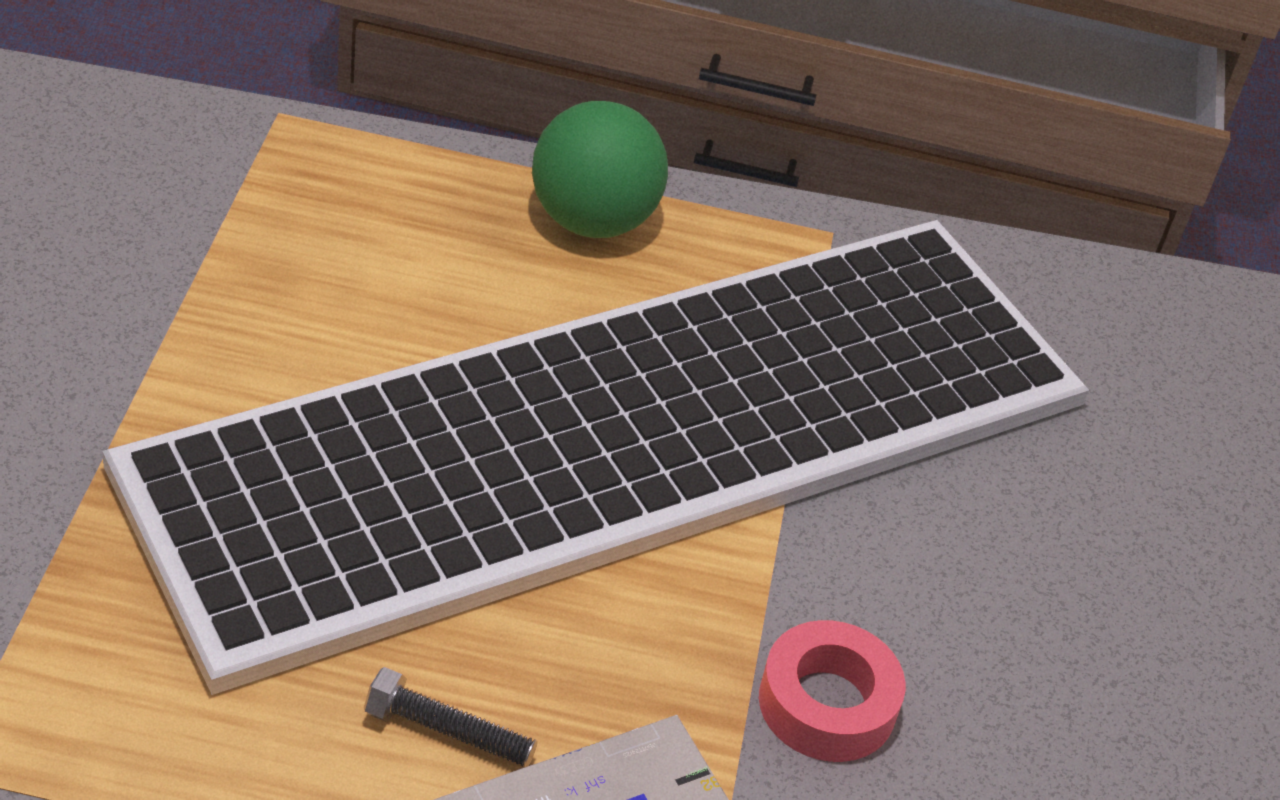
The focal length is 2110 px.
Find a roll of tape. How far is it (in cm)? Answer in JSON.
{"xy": [817, 719], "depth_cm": 83.5}
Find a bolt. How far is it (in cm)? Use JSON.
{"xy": [444, 718], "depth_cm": 81.9}
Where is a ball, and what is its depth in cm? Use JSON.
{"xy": [600, 169], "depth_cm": 100.0}
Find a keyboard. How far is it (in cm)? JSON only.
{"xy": [572, 447], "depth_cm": 92.3}
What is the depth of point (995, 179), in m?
2.112
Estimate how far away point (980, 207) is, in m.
2.140
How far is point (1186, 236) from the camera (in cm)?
223.6
